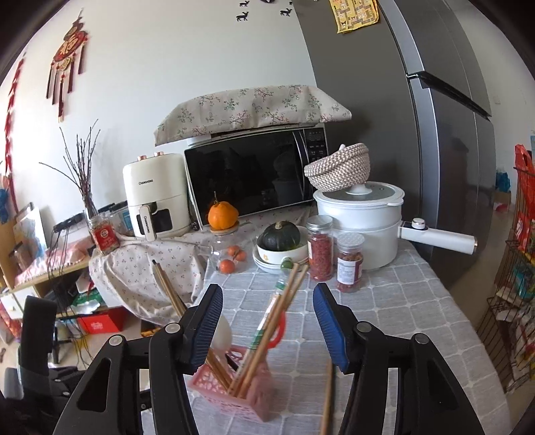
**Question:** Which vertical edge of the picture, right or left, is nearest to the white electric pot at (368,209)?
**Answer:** right

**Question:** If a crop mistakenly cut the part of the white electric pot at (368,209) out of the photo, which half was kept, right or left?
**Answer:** left

